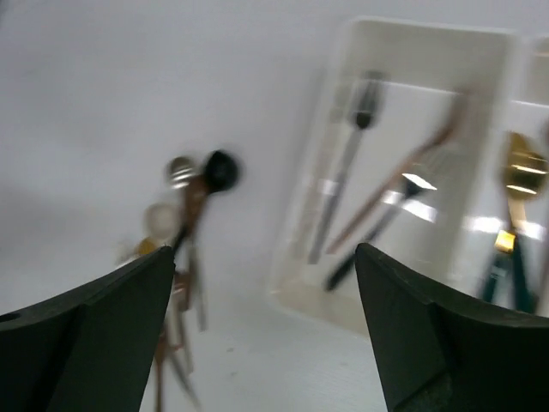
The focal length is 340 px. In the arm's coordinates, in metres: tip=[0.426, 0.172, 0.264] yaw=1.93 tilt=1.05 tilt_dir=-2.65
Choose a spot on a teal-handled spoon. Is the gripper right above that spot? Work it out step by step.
Teal-handled spoon: at (519, 172)
Spot straight below the gripper: (321, 258)
Error right in the image ≈ 0.197 m
Error up in the image ≈ 0.078 m
Image right, in the arm's axes = (cos(yaw), sin(yaw)) = (cos(1.93), sin(1.93)) = (-0.352, 0.936)
Image up, in the arm's axes = (-sin(yaw), cos(yaw)) = (-0.936, -0.352)
Move = error right × image right + error up × image up = 0.197 × (-0.352, 0.936) + 0.078 × (-0.936, -0.352) = (-0.142, 0.157) m
Goal = tip + move = (0.426, 0.172) + (-0.142, 0.157) = (0.284, 0.329) m
Length of the move = √((-0.142)² + 0.157²) = 0.212 m
Lined up (within 0.02 m)? 0.212 ≥ 0.02, so no
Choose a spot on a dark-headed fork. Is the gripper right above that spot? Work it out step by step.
Dark-headed fork: at (364, 106)
Spot straight below the gripper: (321, 258)
Error right in the image ≈ 0.055 m
Error up in the image ≈ 0.160 m
Image right, in the arm's axes = (cos(yaw), sin(yaw)) = (cos(1.93), sin(1.93)) = (-0.352, 0.936)
Image up, in the arm's axes = (-sin(yaw), cos(yaw)) = (-0.936, -0.352)
Move = error right × image right + error up × image up = 0.055 × (-0.352, 0.936) + 0.160 × (-0.936, -0.352) = (-0.169, -0.005) m
Goal = tip + move = (0.426, 0.172) + (-0.169, -0.005) = (0.257, 0.167) m
Length of the move = √((-0.169)² + (-0.005)²) = 0.169 m
Lined up (within 0.02 m)? 0.169 ≥ 0.02, so no
